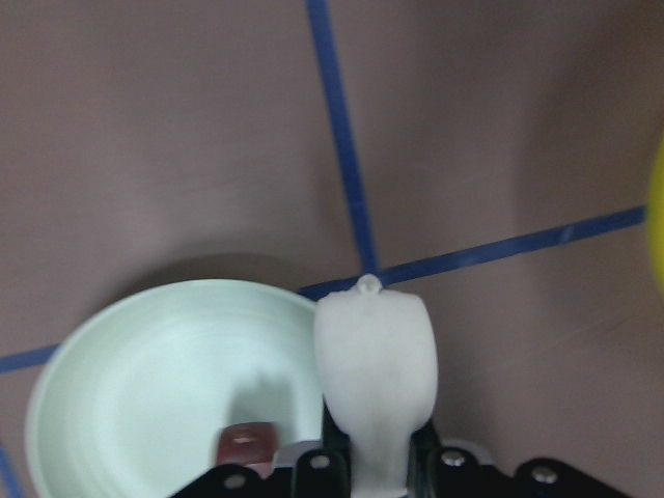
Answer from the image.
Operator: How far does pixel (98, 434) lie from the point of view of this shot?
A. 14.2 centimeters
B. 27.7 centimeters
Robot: B
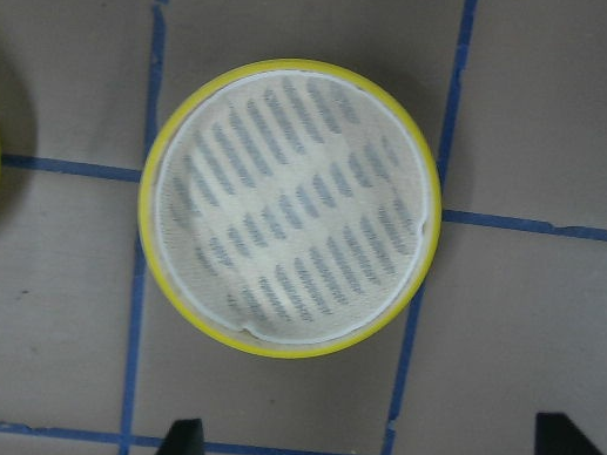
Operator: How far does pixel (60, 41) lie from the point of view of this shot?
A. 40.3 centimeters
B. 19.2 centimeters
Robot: A
